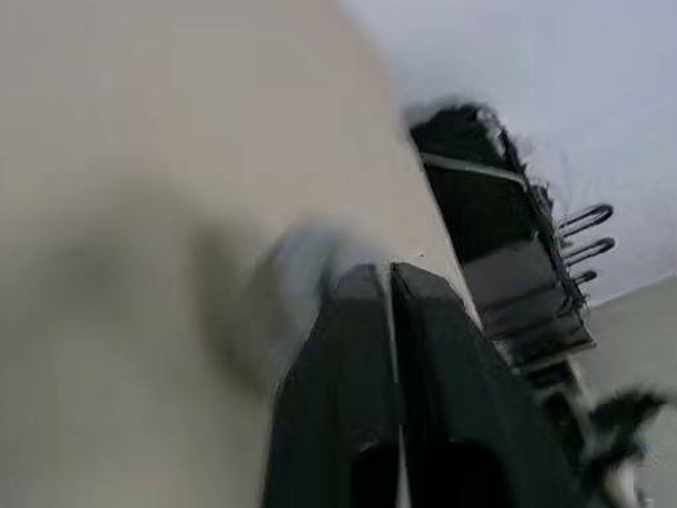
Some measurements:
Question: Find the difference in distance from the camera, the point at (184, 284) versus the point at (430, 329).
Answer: 14.1 cm

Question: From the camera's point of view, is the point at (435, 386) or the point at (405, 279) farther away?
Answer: The point at (405, 279)

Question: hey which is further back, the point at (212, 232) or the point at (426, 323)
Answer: The point at (212, 232)

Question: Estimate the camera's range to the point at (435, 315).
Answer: 7.4 cm

